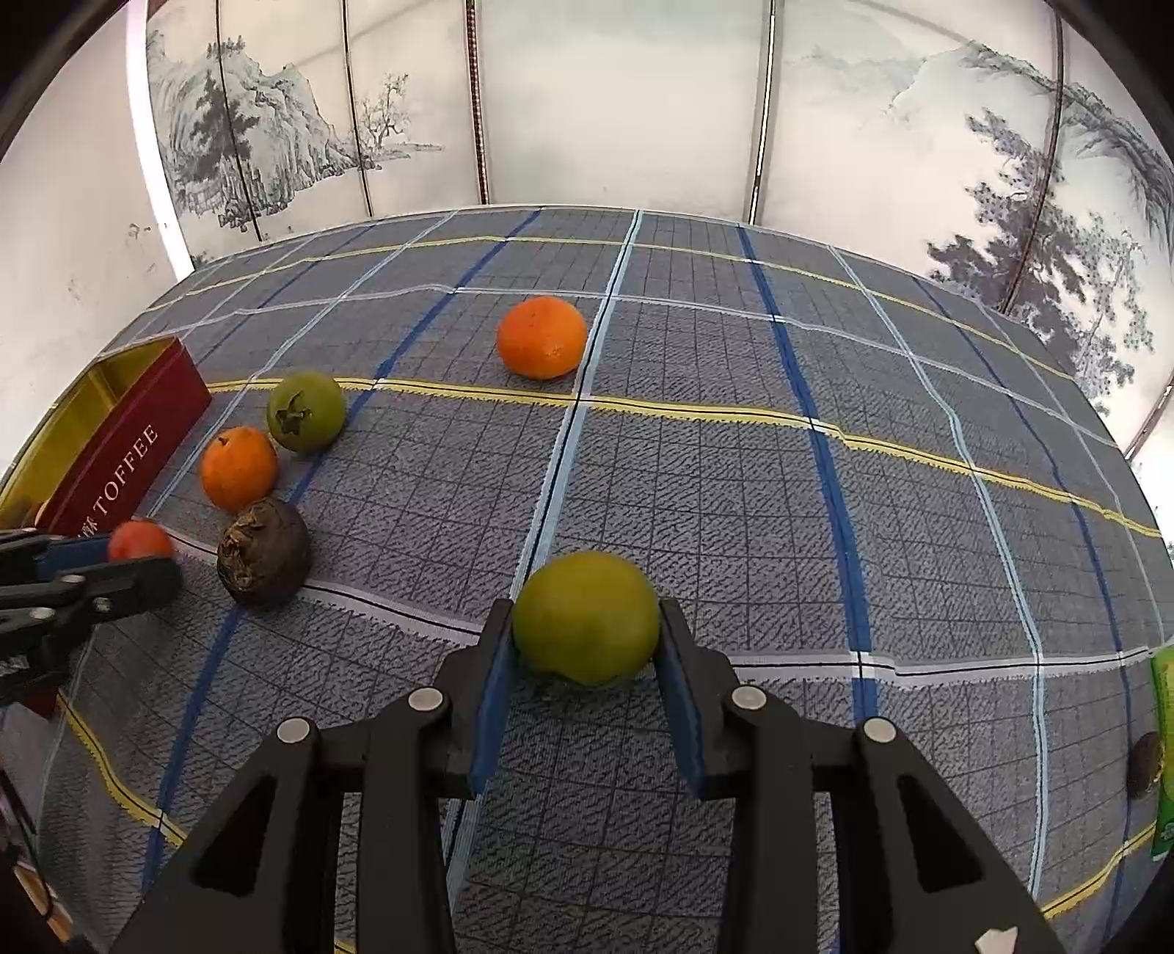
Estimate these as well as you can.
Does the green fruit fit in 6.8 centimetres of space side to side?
Yes.
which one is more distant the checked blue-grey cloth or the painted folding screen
painted folding screen
